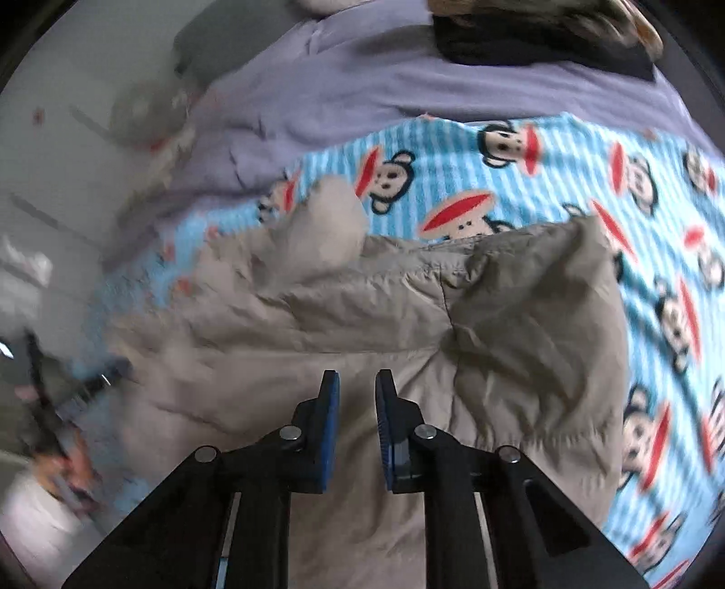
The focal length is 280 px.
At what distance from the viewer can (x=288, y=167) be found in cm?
31.0

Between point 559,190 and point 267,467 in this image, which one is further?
point 559,190

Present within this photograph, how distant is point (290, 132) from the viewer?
0.354 metres

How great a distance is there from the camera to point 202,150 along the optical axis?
519mm

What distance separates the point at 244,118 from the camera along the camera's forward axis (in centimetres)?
46.8

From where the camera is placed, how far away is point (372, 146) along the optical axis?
0.255m

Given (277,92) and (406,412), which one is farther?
(277,92)

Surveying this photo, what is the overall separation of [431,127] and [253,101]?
0.515 m

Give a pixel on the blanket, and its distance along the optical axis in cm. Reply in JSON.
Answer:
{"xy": [520, 181], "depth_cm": 17.9}

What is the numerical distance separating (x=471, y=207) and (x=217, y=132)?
0.643 meters

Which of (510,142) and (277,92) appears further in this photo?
(277,92)

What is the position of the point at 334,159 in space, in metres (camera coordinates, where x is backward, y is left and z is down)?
(-0.276, 0.025, -0.165)

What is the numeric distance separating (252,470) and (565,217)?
239 mm

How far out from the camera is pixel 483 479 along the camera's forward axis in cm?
6.2

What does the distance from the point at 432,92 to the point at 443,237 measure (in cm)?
22.0

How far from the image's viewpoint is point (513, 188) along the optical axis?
0.181 m

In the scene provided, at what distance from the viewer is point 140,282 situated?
48.9 centimetres

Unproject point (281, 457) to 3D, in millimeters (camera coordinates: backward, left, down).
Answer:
(-69, 21, 42)
